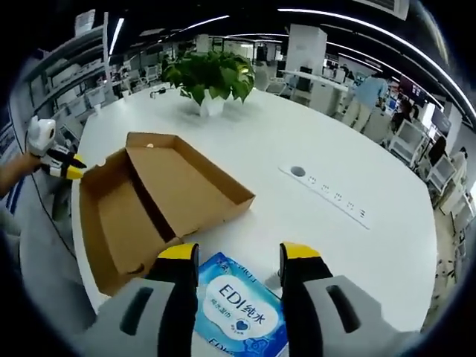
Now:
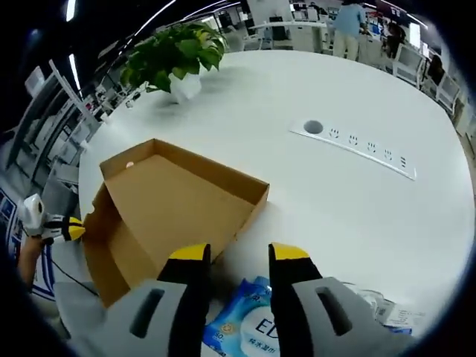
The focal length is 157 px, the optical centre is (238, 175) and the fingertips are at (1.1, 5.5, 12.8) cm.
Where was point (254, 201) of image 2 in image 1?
[237, 203]
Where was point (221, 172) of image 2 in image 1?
[221, 176]
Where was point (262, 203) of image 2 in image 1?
[244, 206]
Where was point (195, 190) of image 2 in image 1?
[199, 183]
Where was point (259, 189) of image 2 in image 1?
[246, 196]
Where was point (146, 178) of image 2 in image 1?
[162, 161]
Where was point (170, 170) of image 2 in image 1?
[182, 164]
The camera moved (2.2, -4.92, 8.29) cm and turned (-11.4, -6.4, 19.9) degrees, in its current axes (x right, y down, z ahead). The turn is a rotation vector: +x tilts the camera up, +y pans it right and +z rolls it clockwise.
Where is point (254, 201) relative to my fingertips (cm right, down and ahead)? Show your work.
In image 1: (237, 203)
Lens distortion: small
With the camera's turn undone = (237, 203) rotated by (11.4, 6.4, -19.9) degrees = (258, 168)
Parallax in y = 168 − 201 = -33 px
Pixels from centre = 168 − 175 = -7 px
Depth = (focal length × move down − pixels from centre × move ahead) / parallax = (157 × (-4.92) − (-7) × 8.29) / (-33) = (-772.44 − (-58.03)) / (-33) = -714.41 / (-33) = 21.6 cm
Right of the camera = (x − centre x) × depth / focal length = (254 − 238) × 21.6 / 157 = 2.2 cm
Down from the camera = (y − centre y) × depth / focal length = (201 − 175) × 21.6 / 157 = 3.6 cm
Offset = (right, down, depth) − fingertips = (2.2, 3.6, 21.6) − (1.1, 5.5, 12.8) = (1.1, -1.9, 8.8) cm
Between the fingers? no
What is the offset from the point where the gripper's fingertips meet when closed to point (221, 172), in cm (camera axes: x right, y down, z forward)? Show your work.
In image 1: (221, 176)
Lens distortion: small
With the camera's turn undone = (221, 176) rotated by (11.4, 6.4, -19.9) degrees = (234, 148)
Parallax in y = 148 − 172 = -24 px
Pixels from centre = 148 − 175 = -27 px
Depth = (focal length × move down − pixels from centre × move ahead) / parallax = (157 × (-4.92) − (-27) × 8.29) / (-24) = (-772.44 − (-223.83)) / (-24) = -548.61 / (-24) = 22.9 cm
Right of the camera = (x − centre x) × depth / focal length = (221 − 238) × 22.9 / 157 = -2.5 cm
Down from the camera = (y − centre y) × depth / focal length = (172 − 175) × 22.9 / 157 = -0.4 cm
Offset = (right, down, depth) − fingertips = (-2.5, -0.4, 22.9) − (1.1, 5.5, 12.8) = (-3.6, -5.9, 10.1) cm
Between the fingers? no
